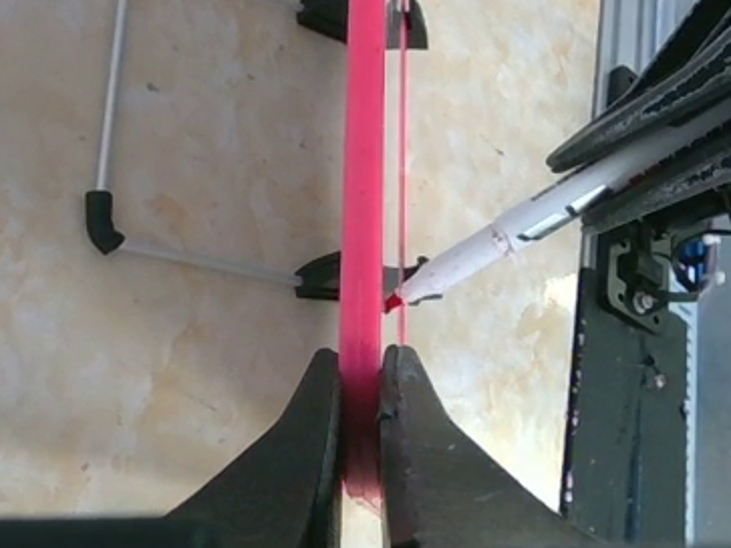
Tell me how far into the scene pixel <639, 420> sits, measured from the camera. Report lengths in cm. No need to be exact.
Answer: About 57 cm from the camera.
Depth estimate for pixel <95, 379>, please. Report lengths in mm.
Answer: 341 mm, roughly.
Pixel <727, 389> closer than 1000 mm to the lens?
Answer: yes
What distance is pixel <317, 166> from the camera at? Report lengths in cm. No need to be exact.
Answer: 44 cm, roughly.
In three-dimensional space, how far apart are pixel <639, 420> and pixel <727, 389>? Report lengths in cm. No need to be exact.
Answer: ~13 cm
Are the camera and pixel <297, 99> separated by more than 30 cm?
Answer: yes
